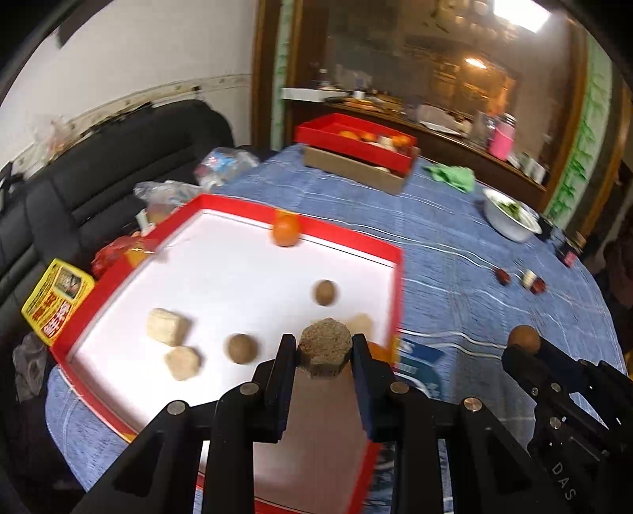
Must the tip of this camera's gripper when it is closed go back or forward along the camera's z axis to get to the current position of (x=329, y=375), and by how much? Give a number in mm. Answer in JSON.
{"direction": "back", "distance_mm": 18}

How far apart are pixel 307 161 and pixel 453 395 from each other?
1.509 ft

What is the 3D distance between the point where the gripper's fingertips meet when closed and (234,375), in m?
0.078

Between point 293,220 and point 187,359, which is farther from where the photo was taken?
point 293,220

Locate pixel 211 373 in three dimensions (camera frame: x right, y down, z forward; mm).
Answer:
(-79, 70, 160)

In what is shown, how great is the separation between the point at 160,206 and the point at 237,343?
750mm

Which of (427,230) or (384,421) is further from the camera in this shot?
(427,230)

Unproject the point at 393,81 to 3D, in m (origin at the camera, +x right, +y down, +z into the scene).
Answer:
(0.348, -0.918, 0.806)

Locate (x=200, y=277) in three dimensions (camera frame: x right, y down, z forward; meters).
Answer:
(-0.117, -0.003, 0.222)

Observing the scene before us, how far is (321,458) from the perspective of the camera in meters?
0.131

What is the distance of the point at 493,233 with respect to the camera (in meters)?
0.383

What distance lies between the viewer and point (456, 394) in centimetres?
17.2

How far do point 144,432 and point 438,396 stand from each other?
19.9cm

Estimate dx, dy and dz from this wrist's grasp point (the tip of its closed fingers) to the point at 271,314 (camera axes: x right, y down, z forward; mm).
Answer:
(-40, -5, 75)

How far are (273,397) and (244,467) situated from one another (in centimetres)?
3.0

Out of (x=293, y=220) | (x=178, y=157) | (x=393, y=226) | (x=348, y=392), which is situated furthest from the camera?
(x=178, y=157)

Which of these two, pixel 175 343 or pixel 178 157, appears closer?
pixel 175 343

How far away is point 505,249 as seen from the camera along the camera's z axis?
0.349 meters

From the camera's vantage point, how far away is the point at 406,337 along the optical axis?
212 millimetres

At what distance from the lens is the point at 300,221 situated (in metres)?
0.274

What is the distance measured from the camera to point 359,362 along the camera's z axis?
9.7cm

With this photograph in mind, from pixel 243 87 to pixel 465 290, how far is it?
65.59 inches

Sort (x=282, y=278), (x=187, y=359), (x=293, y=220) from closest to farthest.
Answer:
1. (x=187, y=359)
2. (x=282, y=278)
3. (x=293, y=220)

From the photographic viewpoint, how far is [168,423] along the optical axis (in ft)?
0.180

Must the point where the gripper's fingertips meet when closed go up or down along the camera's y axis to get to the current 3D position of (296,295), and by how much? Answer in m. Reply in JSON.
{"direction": "up", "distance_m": 0.021}

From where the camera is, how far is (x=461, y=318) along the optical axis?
23.1cm

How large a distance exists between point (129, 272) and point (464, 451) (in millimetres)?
285
